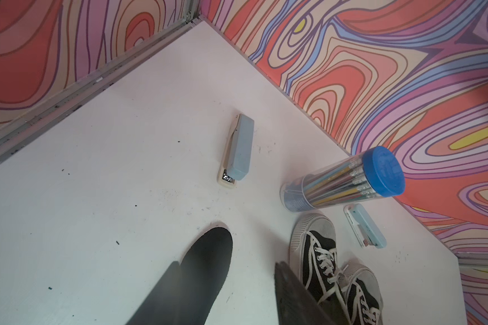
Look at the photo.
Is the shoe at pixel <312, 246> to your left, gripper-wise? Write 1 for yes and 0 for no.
0
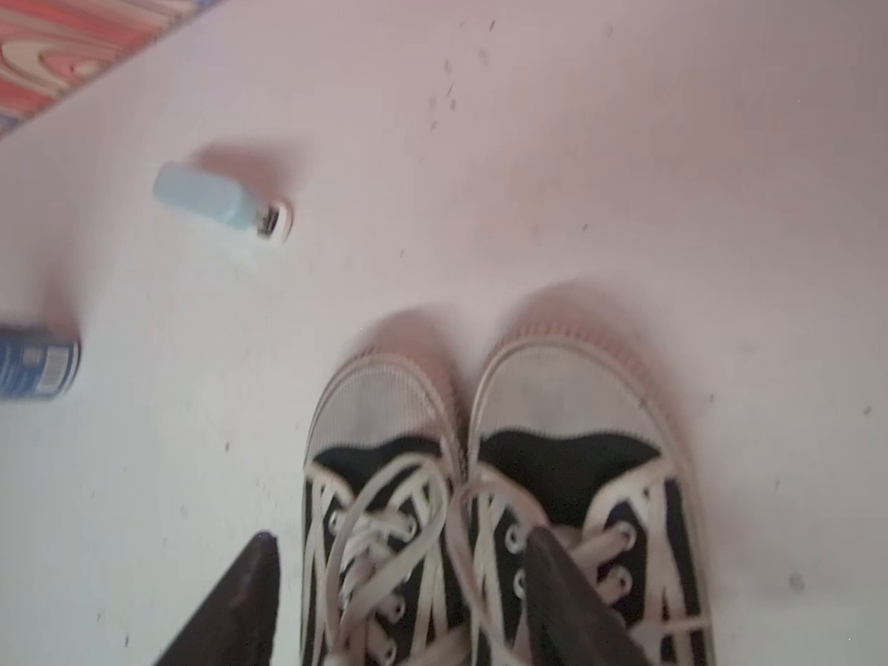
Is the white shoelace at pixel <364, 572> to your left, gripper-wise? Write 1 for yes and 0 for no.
1
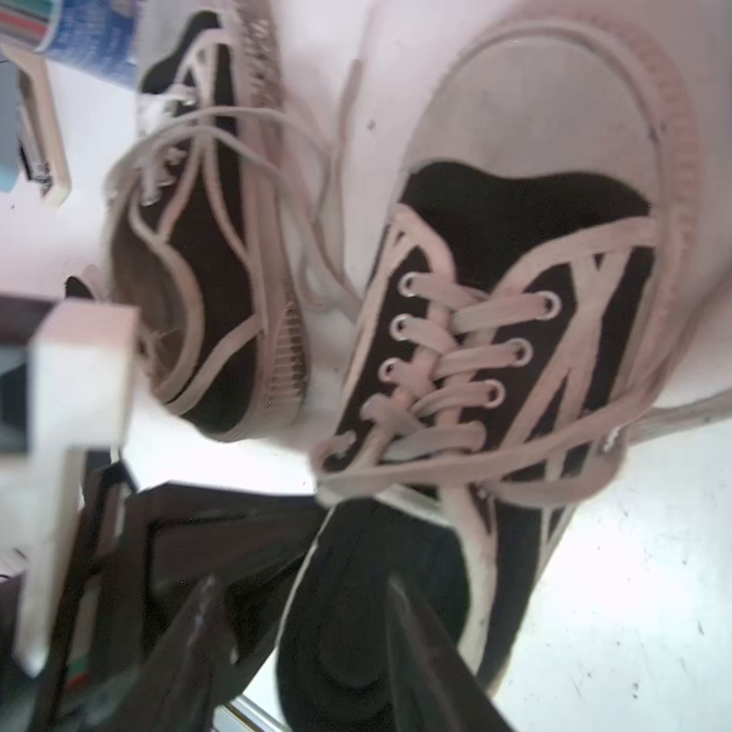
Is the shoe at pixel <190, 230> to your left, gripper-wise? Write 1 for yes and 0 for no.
1
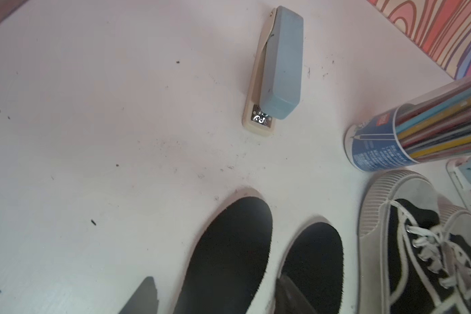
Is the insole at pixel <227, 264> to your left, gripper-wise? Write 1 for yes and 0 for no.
0
